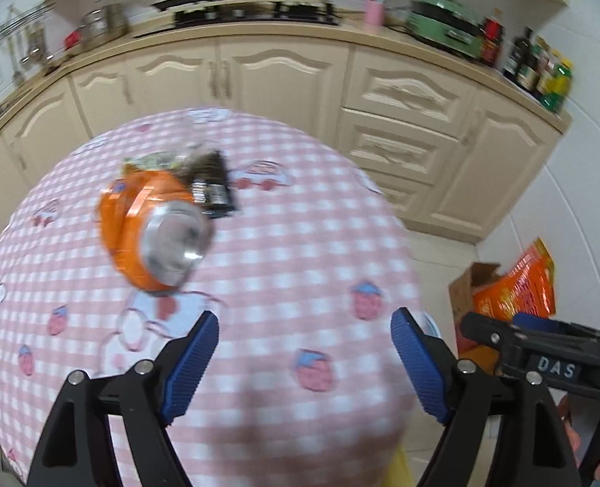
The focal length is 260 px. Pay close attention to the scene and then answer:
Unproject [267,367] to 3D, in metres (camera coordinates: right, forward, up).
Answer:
(-0.022, 0.159, -0.082)

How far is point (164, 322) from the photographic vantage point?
0.559ft

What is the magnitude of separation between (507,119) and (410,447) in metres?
1.145

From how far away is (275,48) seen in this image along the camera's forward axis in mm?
598

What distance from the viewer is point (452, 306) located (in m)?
0.928

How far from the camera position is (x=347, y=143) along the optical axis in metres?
0.836

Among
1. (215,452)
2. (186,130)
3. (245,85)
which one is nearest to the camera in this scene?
(215,452)

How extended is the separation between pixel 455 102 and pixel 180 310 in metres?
0.856

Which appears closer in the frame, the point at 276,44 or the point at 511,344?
the point at 511,344

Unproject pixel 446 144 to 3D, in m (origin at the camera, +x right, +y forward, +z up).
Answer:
(0.491, 0.740, 0.335)

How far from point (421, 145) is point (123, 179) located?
85.7 cm

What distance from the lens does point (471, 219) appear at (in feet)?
3.248

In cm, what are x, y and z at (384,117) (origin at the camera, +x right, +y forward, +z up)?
(26.4, 72.3, 39.6)

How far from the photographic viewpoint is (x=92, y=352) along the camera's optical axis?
14.6cm

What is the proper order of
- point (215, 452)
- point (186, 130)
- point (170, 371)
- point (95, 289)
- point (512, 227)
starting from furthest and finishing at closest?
point (512, 227) > point (186, 130) > point (95, 289) > point (215, 452) > point (170, 371)

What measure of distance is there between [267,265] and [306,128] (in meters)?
0.736

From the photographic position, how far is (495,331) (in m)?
0.114

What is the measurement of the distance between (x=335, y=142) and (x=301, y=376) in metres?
0.821

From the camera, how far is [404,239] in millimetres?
230

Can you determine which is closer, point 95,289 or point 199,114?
point 95,289

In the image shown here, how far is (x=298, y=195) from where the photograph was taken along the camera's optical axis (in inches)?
9.80

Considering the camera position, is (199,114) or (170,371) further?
(199,114)

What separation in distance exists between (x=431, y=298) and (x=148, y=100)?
1.375m
